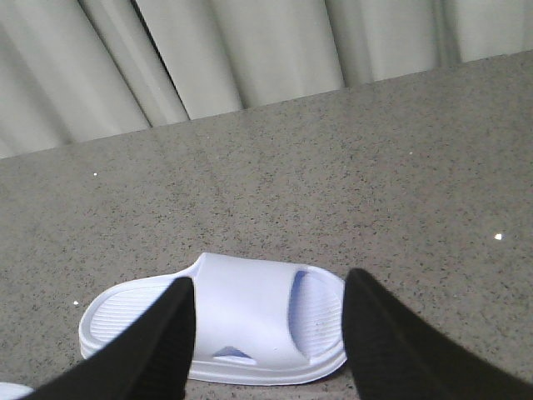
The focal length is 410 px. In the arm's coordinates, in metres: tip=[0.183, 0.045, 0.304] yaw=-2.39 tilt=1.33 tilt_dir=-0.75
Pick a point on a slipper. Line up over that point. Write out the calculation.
Slipper: at (269, 314)
Going straight down, the gripper lands: below the image
Gap right in the image ≈ -0.042 m
Gap up in the image ≈ 0.112 m
Image right, in the arm's axes = (cos(yaw), sin(yaw)) = (cos(-2.39), sin(-2.39)) = (-0.731, -0.683)
Image up, in the arm's axes = (-sin(yaw), cos(yaw)) = (0.683, -0.731)
Move = gap right × image right + gap up × image up = -0.042 × (-0.731, -0.683) + 0.112 × (0.683, -0.731) = (0.107, -0.053) m
Target = tip + move = (0.183, 0.045) + (0.107, -0.053) = (0.290, -0.008) m
Distance to move = √(0.107² + (-0.053)²) = 0.119 m
Lined up before moving (within 0.02 m)? 0.119 ≥ 0.02, so no
